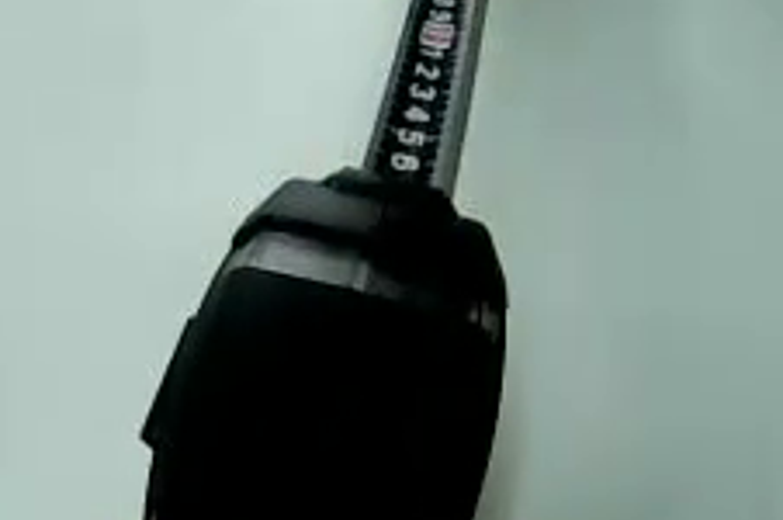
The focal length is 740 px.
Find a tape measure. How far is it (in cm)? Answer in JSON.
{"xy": [323, 438], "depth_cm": 8.4}
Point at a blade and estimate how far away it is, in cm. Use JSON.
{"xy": [438, 26], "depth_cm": 26.2}
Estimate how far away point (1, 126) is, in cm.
22.8
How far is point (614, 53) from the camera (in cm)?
27.2
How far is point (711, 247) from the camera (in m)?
0.213
